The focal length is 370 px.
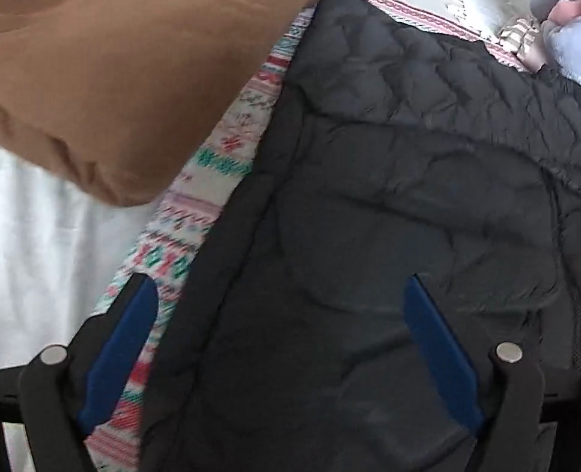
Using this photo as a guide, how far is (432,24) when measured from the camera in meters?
0.51

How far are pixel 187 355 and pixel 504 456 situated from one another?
0.16 meters

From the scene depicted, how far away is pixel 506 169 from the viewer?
0.999 ft

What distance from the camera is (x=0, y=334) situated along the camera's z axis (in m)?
0.17

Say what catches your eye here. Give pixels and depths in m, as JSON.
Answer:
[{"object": "black quilted puffer jacket", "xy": [414, 195], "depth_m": 0.256}, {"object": "folded brown fleece garment", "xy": [113, 57], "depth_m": 0.215}]

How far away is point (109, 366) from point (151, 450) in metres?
0.12

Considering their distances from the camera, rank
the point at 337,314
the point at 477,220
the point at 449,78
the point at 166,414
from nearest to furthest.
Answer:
the point at 166,414, the point at 337,314, the point at 477,220, the point at 449,78

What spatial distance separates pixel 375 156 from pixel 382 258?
8.7cm

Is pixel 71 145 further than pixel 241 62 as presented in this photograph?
No

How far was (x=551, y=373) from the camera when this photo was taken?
6.8 centimetres

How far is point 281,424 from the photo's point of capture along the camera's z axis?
165 mm

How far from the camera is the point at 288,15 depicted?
318mm

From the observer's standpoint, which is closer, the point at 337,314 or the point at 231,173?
the point at 337,314

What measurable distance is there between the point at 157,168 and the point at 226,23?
0.451 feet

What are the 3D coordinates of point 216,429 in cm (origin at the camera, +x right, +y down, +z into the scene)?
(-3.4, 9.4, 15.9)

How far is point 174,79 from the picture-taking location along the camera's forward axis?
22.6 centimetres

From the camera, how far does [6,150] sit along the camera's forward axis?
21.7cm

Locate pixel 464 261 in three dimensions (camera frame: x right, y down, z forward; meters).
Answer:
(0.119, 0.020, 0.235)
